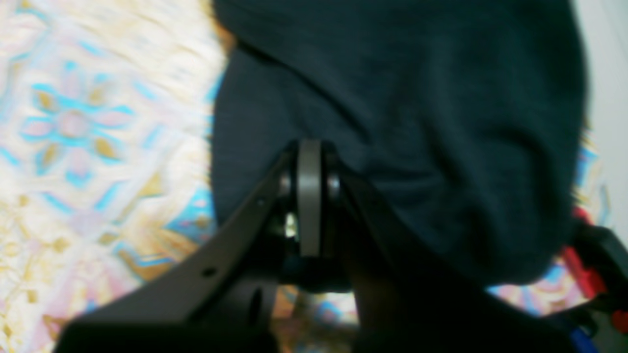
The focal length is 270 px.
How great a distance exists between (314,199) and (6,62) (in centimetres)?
19.1

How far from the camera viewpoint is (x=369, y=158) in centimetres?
13.8

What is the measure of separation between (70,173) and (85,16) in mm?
91

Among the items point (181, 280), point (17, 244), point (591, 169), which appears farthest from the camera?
point (591, 169)

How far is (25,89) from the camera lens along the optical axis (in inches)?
5.69

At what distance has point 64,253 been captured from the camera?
142mm

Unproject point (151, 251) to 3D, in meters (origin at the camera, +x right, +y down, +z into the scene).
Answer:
(-0.089, 0.041, 0.147)

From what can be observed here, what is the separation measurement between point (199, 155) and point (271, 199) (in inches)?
3.60

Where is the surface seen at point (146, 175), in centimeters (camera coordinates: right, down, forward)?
(-9.4, -0.1, 15.1)

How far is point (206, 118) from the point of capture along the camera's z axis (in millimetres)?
157

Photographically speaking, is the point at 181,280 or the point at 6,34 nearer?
the point at 181,280

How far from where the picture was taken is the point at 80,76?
0.149 metres

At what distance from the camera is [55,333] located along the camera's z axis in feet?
0.445

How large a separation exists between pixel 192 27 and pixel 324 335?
0.645 ft

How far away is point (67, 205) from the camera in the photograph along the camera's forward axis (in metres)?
0.144

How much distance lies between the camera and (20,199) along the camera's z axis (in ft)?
0.460

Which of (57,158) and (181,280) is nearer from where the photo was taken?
(181,280)

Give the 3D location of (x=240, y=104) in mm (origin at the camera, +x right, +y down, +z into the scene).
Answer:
(-39, -39, 143)

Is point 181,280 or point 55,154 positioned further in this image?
point 55,154

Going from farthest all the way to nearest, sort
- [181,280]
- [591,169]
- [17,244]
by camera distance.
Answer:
1. [591,169]
2. [17,244]
3. [181,280]

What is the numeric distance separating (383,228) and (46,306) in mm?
180

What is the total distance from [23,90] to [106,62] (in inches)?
1.78

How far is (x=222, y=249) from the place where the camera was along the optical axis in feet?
0.210
